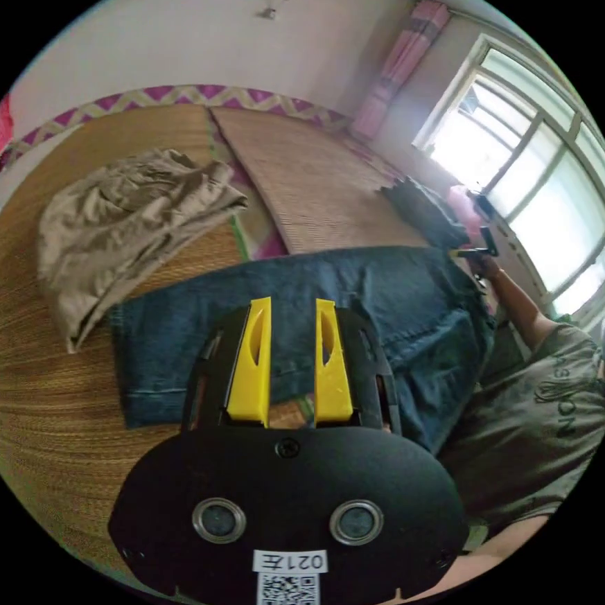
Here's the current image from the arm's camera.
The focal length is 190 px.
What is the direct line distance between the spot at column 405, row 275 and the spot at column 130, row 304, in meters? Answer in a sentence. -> The distance from the spot at column 405, row 275 to the spot at column 130, row 304 is 0.549 m.
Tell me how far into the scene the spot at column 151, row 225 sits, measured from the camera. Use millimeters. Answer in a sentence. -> The estimated depth of the spot at column 151, row 225 from the camera is 203 mm.
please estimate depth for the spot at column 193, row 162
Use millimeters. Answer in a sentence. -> From the viewpoint of this photo, the spot at column 193, row 162 is 320 mm away.
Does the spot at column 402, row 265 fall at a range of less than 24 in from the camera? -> Yes
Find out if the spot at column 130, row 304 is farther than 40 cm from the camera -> No
